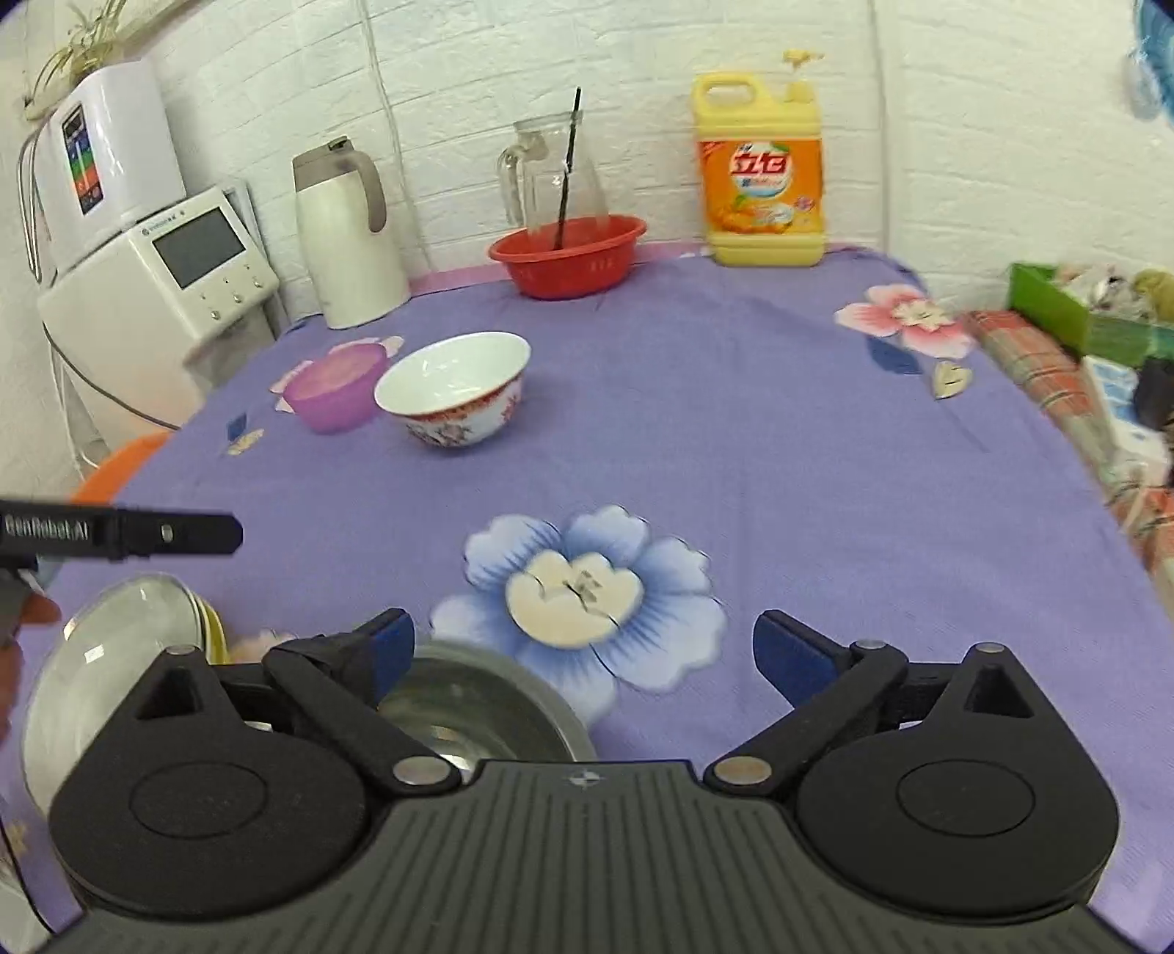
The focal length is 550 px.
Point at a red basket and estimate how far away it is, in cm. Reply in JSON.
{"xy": [596, 256], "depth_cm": 55.0}
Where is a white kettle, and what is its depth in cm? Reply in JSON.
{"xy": [344, 230], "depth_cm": 60.5}
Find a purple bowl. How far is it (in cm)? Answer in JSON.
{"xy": [332, 395], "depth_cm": 40.2}
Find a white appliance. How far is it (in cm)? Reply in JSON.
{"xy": [161, 316], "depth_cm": 58.3}
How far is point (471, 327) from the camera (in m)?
0.571
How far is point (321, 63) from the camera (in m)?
0.556
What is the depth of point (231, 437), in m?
0.478
